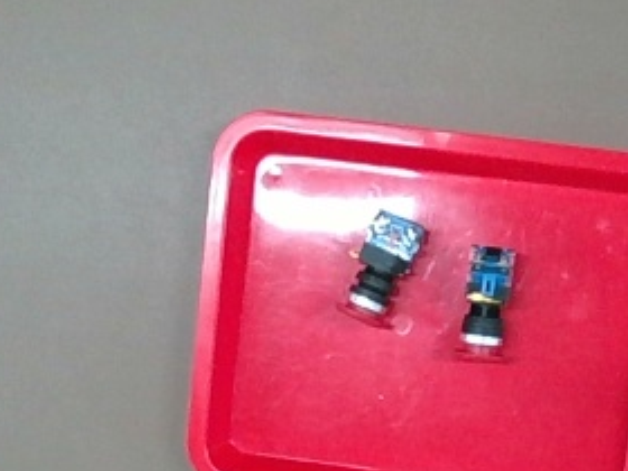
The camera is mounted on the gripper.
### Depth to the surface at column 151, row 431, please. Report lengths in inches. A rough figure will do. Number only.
25

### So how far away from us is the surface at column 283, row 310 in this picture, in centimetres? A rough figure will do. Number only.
63

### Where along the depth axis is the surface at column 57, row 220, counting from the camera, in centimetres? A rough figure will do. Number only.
66

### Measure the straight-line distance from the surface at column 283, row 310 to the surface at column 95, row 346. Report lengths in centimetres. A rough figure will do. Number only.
14

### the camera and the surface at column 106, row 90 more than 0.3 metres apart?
yes

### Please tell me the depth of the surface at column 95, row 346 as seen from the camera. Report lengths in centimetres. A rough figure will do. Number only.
65

